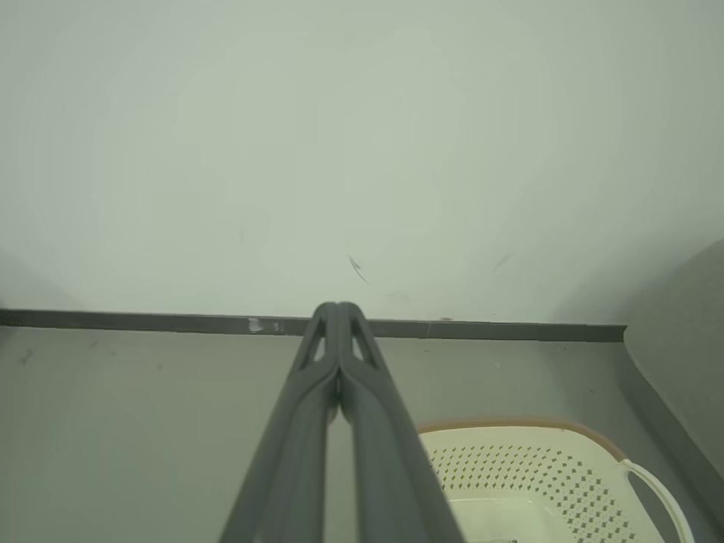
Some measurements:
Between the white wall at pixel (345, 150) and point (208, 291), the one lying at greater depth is point (208, 291).
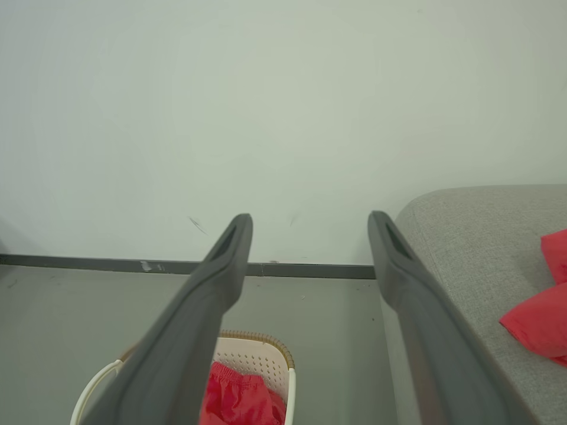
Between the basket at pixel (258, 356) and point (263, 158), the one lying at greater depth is point (263, 158).
